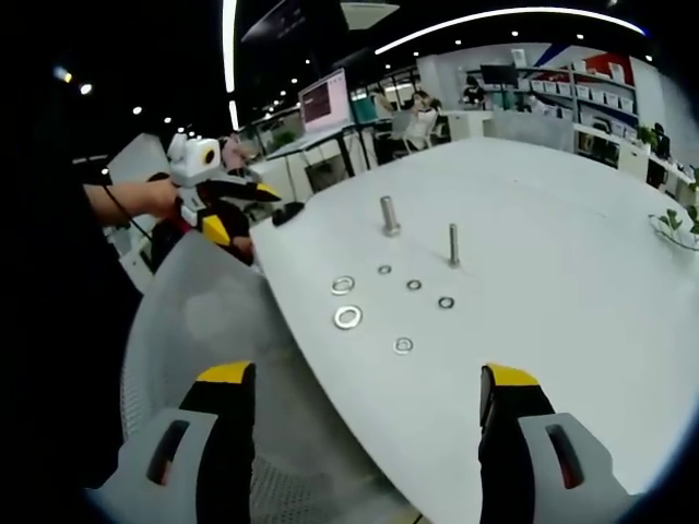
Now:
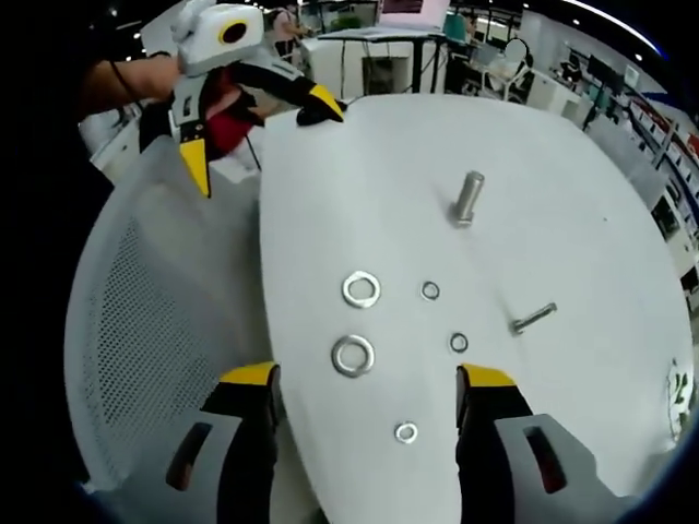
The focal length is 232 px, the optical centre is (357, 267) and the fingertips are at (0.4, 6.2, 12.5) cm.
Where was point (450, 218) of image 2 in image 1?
[385, 233]
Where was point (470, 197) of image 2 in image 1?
[389, 213]
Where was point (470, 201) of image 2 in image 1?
[391, 216]
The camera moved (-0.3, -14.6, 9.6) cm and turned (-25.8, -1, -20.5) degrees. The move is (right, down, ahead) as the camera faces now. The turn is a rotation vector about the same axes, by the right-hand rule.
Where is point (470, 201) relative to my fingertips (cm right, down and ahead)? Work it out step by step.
Match in image 1: (391, 216)
Lens distortion: noticeable, but triangulation still works here
With the camera's turn undone = (391, 216) rotated by (25.8, 1, 20.5) degrees = (444, 109)
Parallax in y = 109 - 201 = -92 px
Pixels from centre = 109 - 267 = -158 px
Depth = (focal length * move down - pixels from centre * move ahead) / parallax = (232 * (-14.6) - (-158) * 9.6) / (-92) = (-3387.2 - (-1516.8)) / (-92) = -1870.4 / (-92) = 20.3 cm
Right of the camera ~ 11.1 cm
Down from the camera ~ -6.5 cm
Offset = (right, down, depth) - fingertips = (11.1, -6.5, 20.3) - (0.4, 6.2, 12.5) = (10.7, -12.7, 7.8) cm
Between the fingers? no
